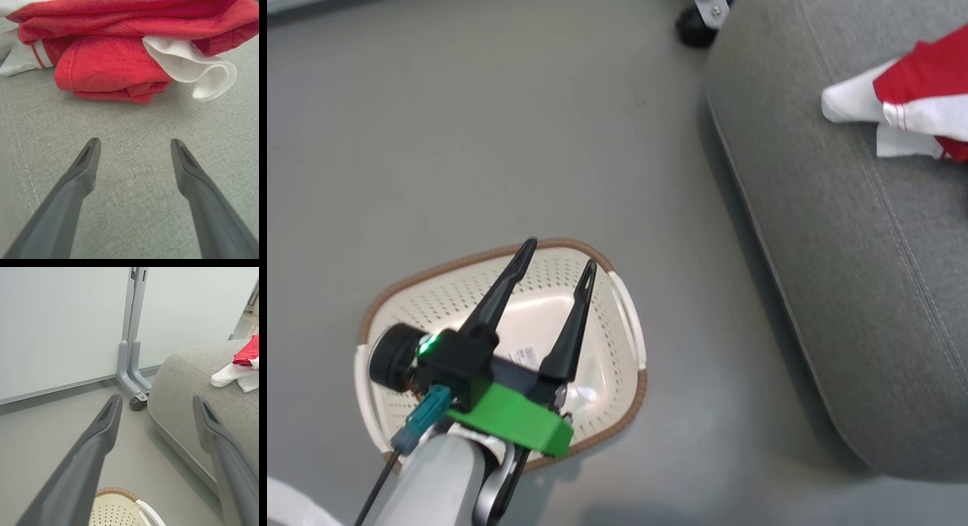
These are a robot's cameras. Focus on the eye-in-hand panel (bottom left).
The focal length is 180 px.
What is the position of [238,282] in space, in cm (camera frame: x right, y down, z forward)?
(64.8, -68.1, 93.3)

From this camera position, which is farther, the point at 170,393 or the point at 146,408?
the point at 146,408

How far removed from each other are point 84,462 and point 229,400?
0.370m

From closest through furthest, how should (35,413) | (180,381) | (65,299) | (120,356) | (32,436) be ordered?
(180,381) → (65,299) → (32,436) → (35,413) → (120,356)

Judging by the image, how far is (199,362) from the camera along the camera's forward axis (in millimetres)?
435

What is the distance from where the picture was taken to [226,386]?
371mm

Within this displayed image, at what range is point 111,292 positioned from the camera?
0.592 meters

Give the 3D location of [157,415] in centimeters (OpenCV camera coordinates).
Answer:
(9.0, 5.9, 54.7)

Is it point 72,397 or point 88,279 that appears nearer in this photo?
point 88,279

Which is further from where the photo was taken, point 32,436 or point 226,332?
point 226,332

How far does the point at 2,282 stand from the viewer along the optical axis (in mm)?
436

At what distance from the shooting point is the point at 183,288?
0.744 meters

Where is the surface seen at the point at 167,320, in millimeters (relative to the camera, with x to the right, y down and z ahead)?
(181, -362, 803)

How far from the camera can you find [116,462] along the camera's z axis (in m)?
0.557

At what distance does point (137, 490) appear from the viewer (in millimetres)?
495

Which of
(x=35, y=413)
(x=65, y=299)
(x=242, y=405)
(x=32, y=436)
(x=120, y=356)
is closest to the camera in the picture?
(x=242, y=405)

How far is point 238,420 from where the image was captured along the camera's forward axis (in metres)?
0.339

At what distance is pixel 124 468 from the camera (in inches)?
21.45

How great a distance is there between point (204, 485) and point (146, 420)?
1.017 feet

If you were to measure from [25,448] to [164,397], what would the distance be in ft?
1.451

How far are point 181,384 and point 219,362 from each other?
112 mm

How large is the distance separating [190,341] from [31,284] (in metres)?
0.815

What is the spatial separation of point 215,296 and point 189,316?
0.212 m
